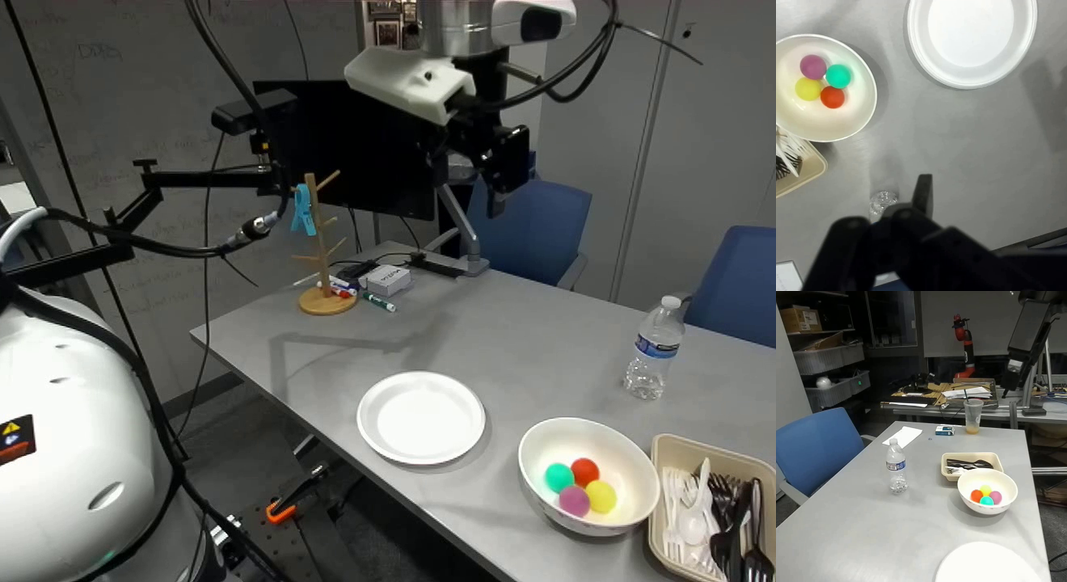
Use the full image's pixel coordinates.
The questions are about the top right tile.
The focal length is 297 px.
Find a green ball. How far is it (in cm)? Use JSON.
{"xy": [838, 76], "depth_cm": 48.0}
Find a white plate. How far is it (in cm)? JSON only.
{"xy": [973, 32], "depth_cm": 52.6}
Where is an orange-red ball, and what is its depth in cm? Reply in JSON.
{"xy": [832, 97], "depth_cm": 49.7}
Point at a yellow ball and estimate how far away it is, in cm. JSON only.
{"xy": [808, 89], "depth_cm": 48.7}
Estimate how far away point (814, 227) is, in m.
0.68
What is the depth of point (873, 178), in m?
0.64
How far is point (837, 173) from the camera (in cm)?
61.8
